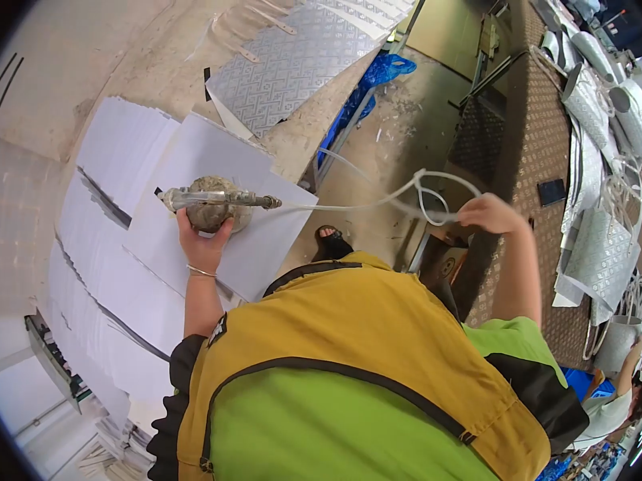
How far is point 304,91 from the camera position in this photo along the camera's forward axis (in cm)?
51.5

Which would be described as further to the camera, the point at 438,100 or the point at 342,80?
the point at 438,100

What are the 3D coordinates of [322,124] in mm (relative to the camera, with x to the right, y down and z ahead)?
(2, -268, 525)

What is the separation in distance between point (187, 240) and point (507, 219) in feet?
1.792

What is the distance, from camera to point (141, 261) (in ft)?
1.648

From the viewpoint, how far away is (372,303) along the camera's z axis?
223mm

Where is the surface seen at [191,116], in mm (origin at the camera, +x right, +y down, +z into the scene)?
(-315, -296, 479)

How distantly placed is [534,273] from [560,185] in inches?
21.98

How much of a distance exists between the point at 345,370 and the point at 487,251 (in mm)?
621

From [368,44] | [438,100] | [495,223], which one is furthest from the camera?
[438,100]

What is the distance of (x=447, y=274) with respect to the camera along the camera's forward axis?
38.66 inches

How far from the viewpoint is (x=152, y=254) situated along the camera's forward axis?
1.639ft

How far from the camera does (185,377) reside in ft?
0.746

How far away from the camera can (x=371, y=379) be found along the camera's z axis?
0.168 meters

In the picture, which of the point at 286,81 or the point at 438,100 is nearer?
the point at 286,81

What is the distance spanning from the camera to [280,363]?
191 millimetres

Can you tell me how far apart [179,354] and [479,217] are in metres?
0.511

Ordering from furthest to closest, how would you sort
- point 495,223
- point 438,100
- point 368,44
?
point 438,100
point 368,44
point 495,223

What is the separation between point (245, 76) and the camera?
0.507 metres

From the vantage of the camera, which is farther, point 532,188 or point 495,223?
point 532,188

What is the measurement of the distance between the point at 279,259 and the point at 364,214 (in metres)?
0.826

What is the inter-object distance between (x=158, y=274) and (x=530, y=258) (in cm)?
77.1

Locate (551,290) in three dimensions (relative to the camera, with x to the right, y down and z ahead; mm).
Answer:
(771, 176, 544)
